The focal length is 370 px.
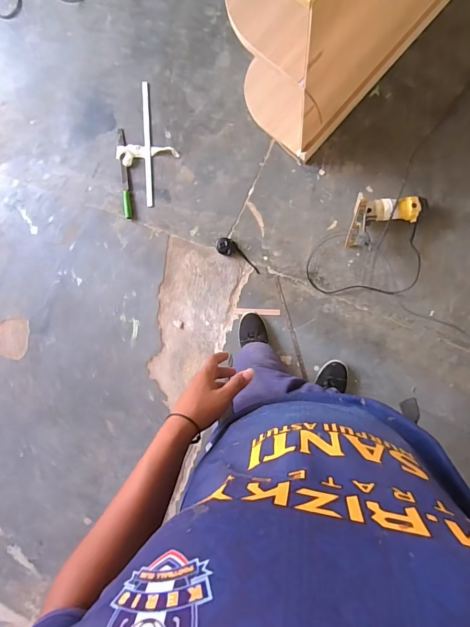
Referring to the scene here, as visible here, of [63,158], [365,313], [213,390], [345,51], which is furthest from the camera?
[63,158]

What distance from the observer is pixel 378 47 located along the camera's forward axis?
3.774 feet

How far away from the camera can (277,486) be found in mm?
272

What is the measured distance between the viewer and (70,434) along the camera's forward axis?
1425mm

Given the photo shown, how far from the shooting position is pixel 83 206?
1528 mm

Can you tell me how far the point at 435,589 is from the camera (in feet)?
0.640

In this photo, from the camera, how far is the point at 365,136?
134.0 cm

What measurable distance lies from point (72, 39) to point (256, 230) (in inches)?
46.76

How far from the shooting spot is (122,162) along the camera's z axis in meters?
1.489

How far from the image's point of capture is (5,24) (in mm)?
1660

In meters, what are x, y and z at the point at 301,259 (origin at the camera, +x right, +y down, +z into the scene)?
(0.241, -0.196, 1.337)

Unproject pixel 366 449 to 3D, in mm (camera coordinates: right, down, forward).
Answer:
(120, 124, 337)

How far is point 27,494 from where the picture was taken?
4.726 feet

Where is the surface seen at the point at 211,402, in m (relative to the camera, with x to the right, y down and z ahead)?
(-0.030, 0.116, 0.480)

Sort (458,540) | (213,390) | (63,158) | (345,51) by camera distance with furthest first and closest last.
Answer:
(63,158)
(345,51)
(213,390)
(458,540)

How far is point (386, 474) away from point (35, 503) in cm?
152.6

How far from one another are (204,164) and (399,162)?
2.342 ft

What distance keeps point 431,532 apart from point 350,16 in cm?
104.7

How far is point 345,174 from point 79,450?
4.715 ft

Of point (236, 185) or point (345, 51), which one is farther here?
point (236, 185)

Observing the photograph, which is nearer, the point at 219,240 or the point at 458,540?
the point at 458,540

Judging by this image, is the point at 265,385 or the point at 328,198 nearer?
the point at 265,385

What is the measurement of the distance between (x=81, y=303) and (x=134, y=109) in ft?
2.672
